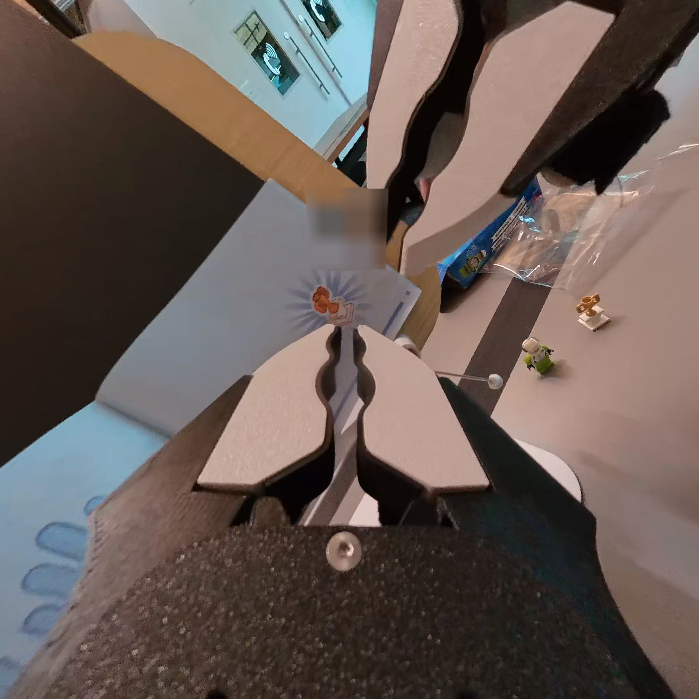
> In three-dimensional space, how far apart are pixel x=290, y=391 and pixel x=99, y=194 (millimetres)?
It comes to 139 millimeters.
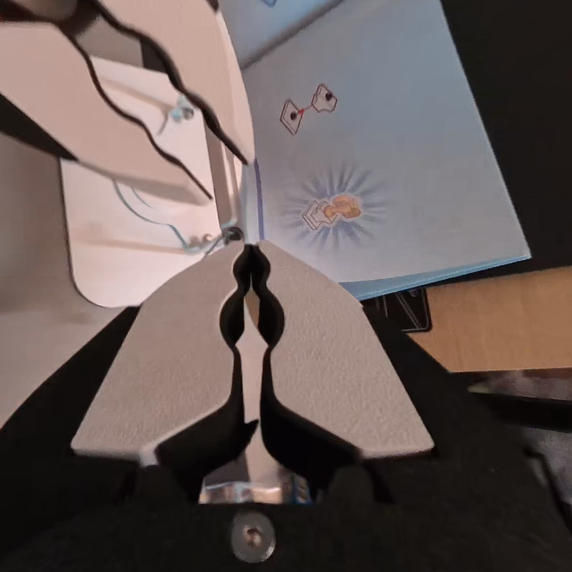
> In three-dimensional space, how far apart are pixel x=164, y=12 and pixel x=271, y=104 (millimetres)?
It comes to 81 millimeters.
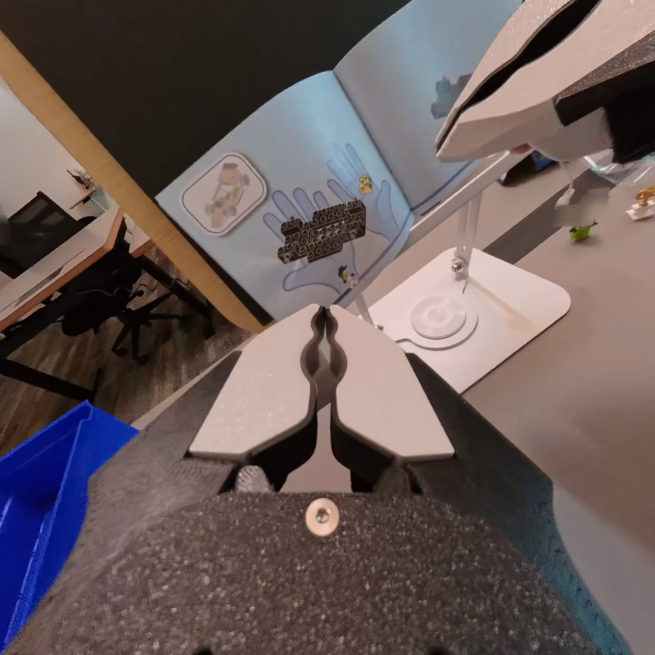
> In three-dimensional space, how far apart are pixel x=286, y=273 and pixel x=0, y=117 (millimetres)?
It comes to 4503 millimeters.
